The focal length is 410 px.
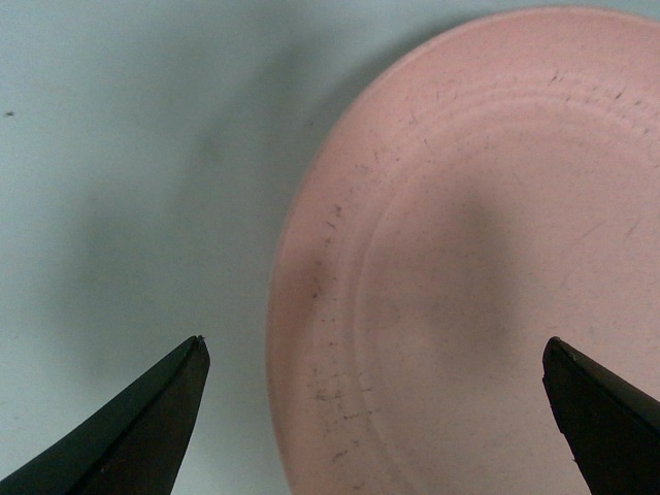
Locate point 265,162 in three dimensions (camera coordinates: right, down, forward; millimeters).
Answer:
(-22, -32, 143)

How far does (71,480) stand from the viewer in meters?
0.059

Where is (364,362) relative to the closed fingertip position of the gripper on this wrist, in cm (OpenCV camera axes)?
(0.3, 1.5, 3.7)

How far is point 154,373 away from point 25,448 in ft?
0.247

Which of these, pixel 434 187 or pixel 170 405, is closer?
pixel 170 405

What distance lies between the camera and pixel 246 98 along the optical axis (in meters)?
0.145

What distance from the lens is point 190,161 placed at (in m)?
0.139

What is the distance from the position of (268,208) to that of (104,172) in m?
0.055

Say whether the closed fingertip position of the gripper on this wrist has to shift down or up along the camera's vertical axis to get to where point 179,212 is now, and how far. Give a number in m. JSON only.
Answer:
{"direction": "up", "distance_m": 0.035}

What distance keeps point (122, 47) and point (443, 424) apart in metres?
0.170

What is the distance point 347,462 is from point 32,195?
0.131 m

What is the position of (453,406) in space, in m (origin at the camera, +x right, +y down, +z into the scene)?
(0.043, 0.053, 0.141)

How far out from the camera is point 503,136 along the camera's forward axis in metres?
0.152

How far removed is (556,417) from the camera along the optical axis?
9.5 cm

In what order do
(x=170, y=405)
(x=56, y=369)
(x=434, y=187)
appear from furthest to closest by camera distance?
(x=434, y=187)
(x=56, y=369)
(x=170, y=405)

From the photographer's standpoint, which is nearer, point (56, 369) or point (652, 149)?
point (56, 369)

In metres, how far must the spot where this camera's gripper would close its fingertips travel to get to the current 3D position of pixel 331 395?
0.037

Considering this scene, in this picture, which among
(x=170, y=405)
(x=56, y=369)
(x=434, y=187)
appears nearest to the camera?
(x=170, y=405)

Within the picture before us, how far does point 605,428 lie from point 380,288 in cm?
7.6

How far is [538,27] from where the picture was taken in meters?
0.135

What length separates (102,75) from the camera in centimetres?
13.8

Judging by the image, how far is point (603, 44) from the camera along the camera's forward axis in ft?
0.469

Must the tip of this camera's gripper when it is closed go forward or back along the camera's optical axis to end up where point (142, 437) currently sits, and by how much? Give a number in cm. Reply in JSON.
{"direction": "back", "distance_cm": 2.9}

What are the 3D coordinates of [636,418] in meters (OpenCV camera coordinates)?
(0.055, 0.029, 0.073)

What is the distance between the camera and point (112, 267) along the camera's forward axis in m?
0.131

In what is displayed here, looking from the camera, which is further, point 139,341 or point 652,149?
point 652,149

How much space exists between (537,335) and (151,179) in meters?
0.147
